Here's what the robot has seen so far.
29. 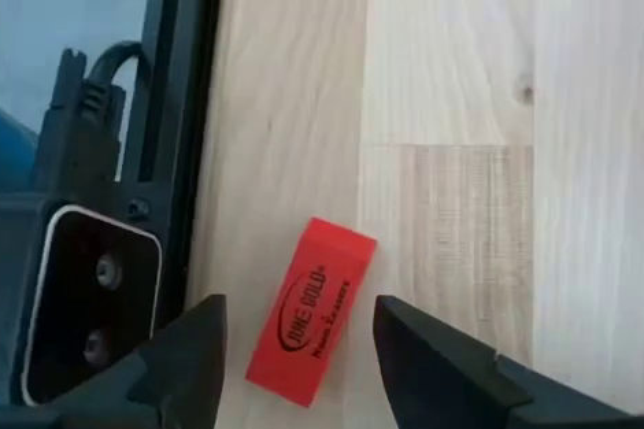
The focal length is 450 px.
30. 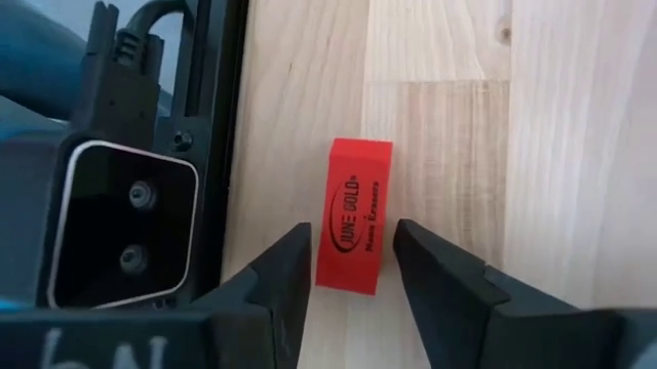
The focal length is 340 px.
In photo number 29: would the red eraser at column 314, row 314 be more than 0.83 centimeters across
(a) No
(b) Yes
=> (b) Yes
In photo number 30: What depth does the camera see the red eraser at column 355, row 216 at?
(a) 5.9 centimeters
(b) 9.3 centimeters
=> (b) 9.3 centimeters
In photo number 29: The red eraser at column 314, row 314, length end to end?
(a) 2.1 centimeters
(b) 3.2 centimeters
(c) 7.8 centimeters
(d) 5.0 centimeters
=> (d) 5.0 centimeters
